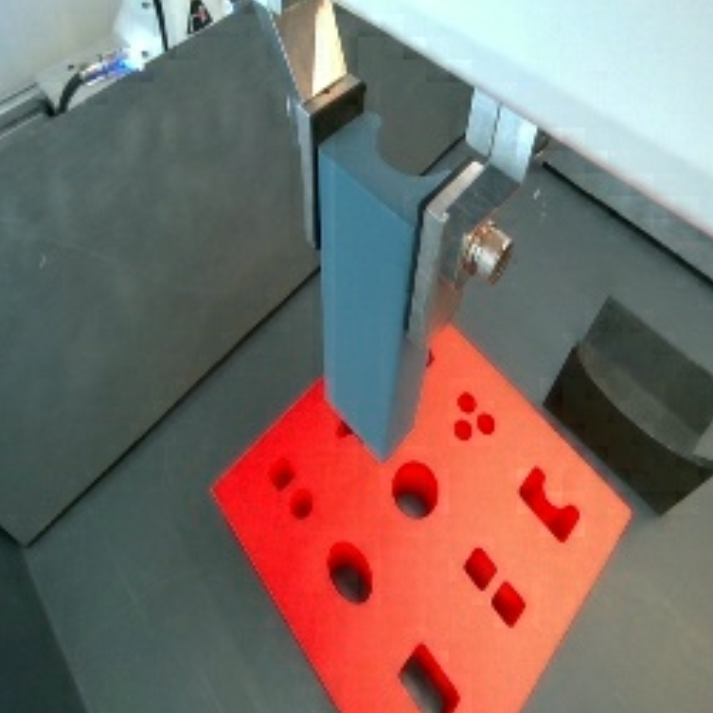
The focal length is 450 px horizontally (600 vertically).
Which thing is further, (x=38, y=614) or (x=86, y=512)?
(x=86, y=512)

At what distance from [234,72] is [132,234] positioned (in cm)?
14.9

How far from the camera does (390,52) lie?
0.490 m

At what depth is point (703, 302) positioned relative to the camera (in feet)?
1.572

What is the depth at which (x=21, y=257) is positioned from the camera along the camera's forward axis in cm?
32.4

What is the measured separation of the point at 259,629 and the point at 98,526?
15.6 cm

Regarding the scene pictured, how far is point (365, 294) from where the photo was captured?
0.463ft

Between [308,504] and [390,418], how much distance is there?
0.647 ft

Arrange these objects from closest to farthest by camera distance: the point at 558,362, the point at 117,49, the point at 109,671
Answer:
the point at 109,671, the point at 558,362, the point at 117,49

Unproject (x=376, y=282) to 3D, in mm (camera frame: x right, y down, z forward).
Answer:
(6, -17, 134)

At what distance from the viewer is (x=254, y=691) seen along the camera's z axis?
0.321 metres

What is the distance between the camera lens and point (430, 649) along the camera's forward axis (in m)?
0.290

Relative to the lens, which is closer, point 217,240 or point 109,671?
point 109,671

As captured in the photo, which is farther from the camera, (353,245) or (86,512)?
(86,512)

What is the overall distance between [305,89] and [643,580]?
0.389m

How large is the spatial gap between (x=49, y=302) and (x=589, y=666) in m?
0.460

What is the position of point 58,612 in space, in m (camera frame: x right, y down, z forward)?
(-0.234, 0.151, 0.341)

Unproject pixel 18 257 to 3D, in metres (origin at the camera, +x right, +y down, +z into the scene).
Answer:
(-0.251, -0.055, 0.323)

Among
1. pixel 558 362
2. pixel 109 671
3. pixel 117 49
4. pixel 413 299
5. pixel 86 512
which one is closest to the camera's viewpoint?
pixel 413 299

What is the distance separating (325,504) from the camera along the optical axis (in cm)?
33.2

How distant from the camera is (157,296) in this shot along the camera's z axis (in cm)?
39.3

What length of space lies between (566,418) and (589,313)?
0.112 metres

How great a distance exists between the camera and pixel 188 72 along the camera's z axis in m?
0.391
